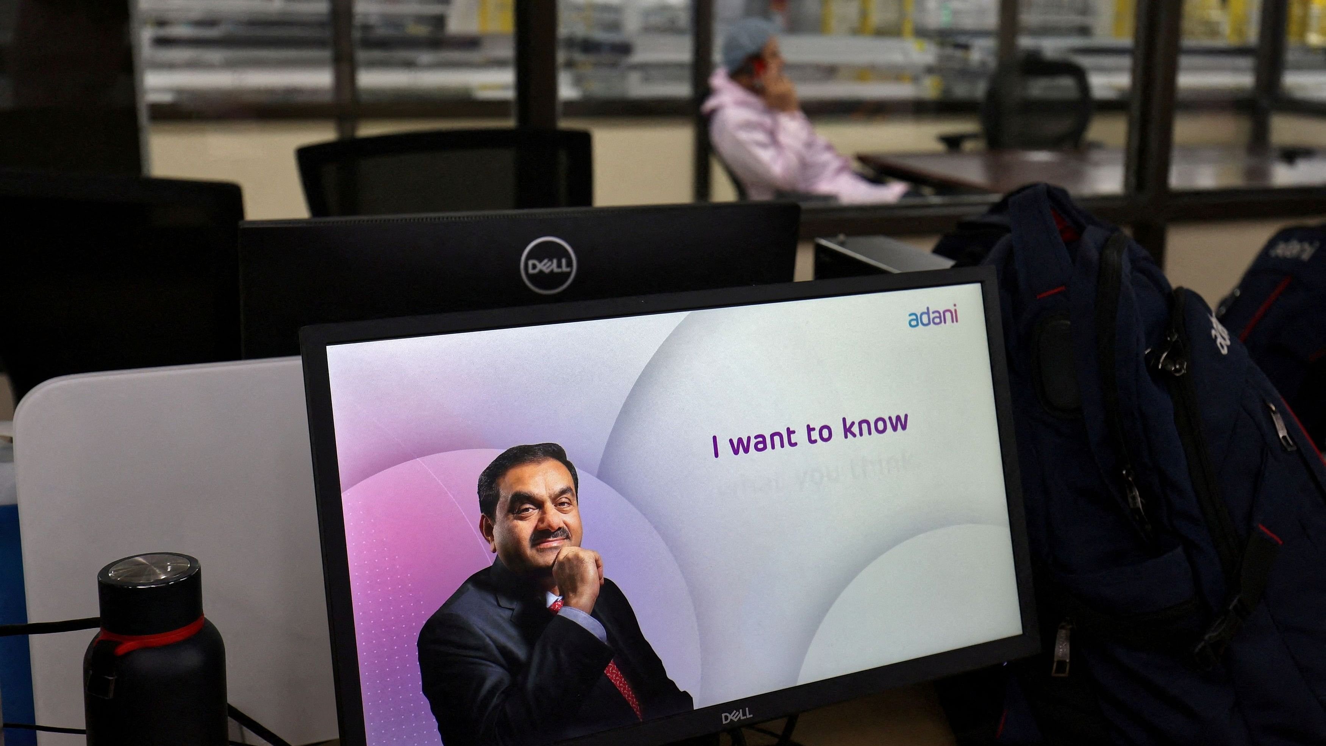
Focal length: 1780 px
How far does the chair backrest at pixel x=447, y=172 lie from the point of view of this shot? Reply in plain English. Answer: The chair backrest at pixel x=447, y=172 is at a depth of 2.472 metres.
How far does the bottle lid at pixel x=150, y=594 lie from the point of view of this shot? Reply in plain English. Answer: The bottle lid at pixel x=150, y=594 is at a depth of 1.115 metres.
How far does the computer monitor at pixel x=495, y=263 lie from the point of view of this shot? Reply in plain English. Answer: The computer monitor at pixel x=495, y=263 is at a depth of 1.459 metres.
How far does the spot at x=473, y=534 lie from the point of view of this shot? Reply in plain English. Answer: The spot at x=473, y=534 is at a depth of 1.243 metres.
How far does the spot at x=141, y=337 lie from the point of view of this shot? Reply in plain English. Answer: The spot at x=141, y=337 is at a depth of 1.846 metres.
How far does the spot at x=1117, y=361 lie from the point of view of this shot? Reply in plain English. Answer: The spot at x=1117, y=361 is at a depth of 1.418 metres.
